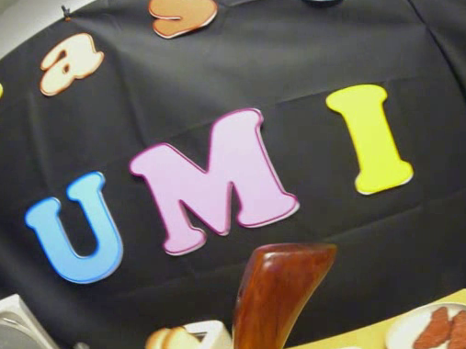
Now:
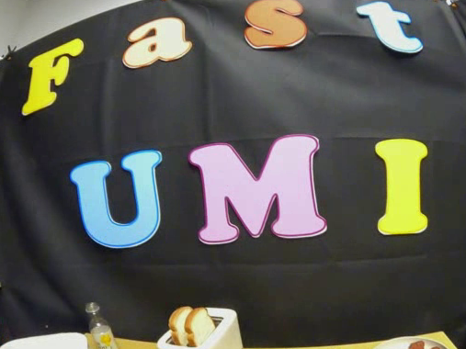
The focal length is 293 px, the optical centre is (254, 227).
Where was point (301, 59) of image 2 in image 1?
[218, 35]
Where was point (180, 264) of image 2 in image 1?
[157, 282]
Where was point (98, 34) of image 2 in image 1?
[13, 72]
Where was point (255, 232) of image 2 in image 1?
[223, 229]
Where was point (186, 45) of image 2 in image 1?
[97, 56]
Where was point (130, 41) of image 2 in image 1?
[44, 69]
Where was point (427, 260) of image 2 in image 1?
[425, 211]
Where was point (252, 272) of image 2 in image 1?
[235, 272]
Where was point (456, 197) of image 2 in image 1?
[434, 135]
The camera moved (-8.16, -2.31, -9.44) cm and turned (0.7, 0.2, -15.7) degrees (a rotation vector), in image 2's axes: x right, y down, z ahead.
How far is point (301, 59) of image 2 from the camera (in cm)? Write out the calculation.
Same point in image 1: (218, 35)
Lens distortion: too large to triangulate
Depth: about 71.5 cm
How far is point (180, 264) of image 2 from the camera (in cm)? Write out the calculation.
Same point in image 1: (157, 282)
Lens distortion: too large to triangulate
Depth: about 83.9 cm
